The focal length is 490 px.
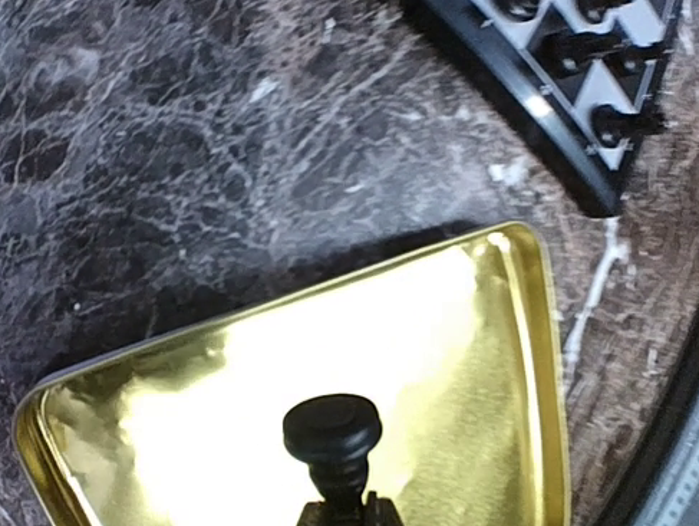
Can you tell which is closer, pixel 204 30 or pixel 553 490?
pixel 204 30

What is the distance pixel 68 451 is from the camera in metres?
0.116

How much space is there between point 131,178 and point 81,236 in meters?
0.021

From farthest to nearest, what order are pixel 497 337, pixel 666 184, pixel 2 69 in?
pixel 666 184, pixel 497 337, pixel 2 69

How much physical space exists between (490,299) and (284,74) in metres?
0.104

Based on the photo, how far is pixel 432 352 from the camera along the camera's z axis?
0.164 metres

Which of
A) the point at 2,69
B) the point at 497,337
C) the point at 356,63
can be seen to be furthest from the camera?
the point at 497,337

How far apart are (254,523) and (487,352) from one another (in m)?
0.101

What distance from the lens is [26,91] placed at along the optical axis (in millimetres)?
107

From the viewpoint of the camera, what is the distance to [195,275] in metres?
0.131

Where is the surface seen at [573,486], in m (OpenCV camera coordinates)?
(0.112, 0.111, 0.211)

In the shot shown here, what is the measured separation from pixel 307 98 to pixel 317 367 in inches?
3.16

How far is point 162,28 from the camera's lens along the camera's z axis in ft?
0.395

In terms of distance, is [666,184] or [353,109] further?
[666,184]

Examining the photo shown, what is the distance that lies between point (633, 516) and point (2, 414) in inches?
12.77

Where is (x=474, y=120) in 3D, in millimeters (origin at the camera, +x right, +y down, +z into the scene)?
(44, -50, 166)

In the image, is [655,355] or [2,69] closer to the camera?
[2,69]

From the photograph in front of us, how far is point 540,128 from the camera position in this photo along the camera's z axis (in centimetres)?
16.2

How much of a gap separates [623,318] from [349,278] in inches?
6.10

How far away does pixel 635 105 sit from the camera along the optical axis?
0.182m

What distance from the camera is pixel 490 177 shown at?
170 millimetres

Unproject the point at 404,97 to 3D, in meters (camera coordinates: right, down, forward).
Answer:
(0.018, -0.054, 0.153)

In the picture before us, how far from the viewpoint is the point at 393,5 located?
0.149 m
